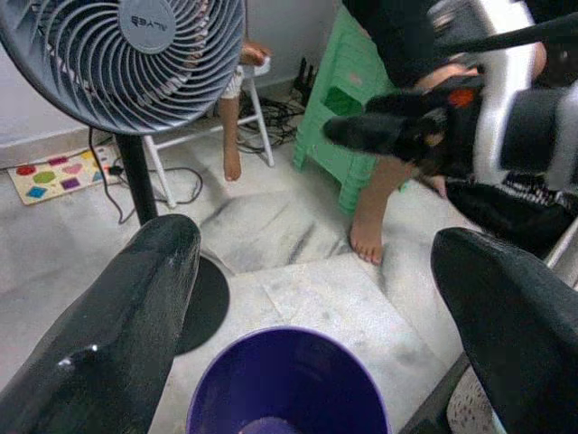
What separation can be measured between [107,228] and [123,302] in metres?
1.071

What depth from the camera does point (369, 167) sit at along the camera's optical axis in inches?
42.87

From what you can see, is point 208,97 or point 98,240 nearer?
point 208,97

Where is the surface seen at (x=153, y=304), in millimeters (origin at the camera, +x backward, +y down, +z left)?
(-69, 16, 26)

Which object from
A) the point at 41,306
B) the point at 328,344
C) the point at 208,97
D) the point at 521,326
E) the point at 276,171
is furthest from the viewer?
the point at 276,171

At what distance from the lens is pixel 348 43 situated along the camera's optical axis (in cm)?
100.7

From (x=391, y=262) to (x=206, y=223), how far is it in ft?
1.837

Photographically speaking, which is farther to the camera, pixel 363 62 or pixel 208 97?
pixel 363 62

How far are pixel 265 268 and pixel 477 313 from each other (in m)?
0.936

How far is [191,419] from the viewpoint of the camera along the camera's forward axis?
0.460 m

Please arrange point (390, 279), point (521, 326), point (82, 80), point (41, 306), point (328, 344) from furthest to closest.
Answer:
point (390, 279) > point (41, 306) > point (328, 344) > point (82, 80) > point (521, 326)

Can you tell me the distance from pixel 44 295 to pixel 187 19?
0.758 metres

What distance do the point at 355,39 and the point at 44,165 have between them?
1008mm

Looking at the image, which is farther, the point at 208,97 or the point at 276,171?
the point at 276,171

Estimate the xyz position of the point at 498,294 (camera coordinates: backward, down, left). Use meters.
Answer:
(-0.074, 0.015, -0.042)

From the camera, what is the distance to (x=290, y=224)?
1.129 m

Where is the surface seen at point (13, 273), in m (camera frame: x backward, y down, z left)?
(-0.887, 0.133, 0.674)

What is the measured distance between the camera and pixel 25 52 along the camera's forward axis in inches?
13.69

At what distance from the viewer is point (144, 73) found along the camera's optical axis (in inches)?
16.65

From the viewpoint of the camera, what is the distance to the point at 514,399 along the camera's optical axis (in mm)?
70

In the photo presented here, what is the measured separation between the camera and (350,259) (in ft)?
3.525

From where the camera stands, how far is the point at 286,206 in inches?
46.45

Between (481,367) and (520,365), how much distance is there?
1.4 centimetres
